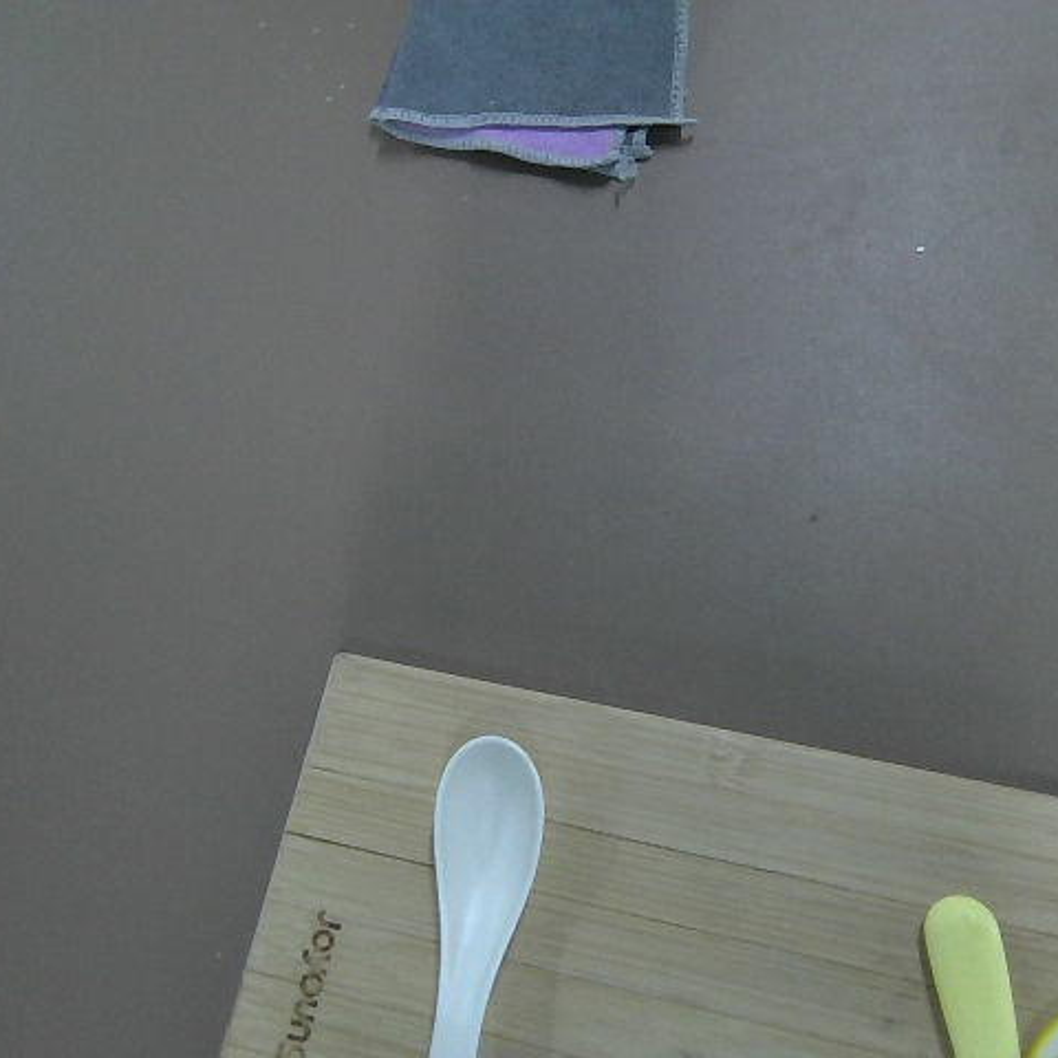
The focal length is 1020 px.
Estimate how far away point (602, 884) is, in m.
0.333
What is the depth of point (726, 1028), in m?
0.317
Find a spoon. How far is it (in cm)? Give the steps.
Location: (492, 792)
Edges: (485, 1007), (490, 738)
Apparent size = √((490 - 485)² + (1007 - 738)²) = 269 px
Physical size ≈ 8.1 cm
Distance from the camera = focal length · physical size / apparent size = 1020 · 8.1 / 269 = 30.7 cm
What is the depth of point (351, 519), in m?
0.399
